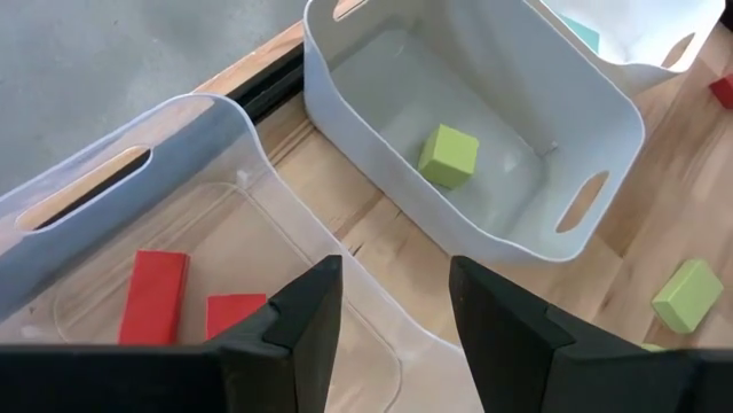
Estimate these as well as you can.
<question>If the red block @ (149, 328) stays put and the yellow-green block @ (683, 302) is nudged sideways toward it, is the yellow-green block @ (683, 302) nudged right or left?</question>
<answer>left</answer>
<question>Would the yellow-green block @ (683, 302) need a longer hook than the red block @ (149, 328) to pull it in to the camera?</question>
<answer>yes</answer>
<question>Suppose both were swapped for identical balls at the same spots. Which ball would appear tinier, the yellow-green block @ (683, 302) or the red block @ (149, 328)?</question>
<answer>the yellow-green block</answer>
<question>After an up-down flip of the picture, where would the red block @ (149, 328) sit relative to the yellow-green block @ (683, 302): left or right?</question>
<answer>left</answer>
